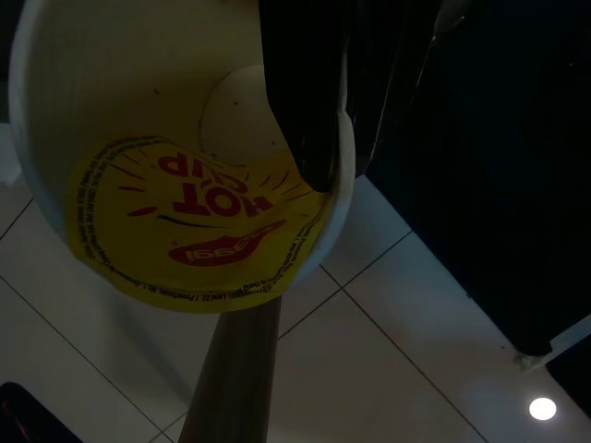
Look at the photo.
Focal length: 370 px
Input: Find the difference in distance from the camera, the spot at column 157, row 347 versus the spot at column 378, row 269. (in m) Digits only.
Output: 0.115
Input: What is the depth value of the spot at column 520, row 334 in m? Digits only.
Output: 0.710
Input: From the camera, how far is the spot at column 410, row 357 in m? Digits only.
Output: 0.766
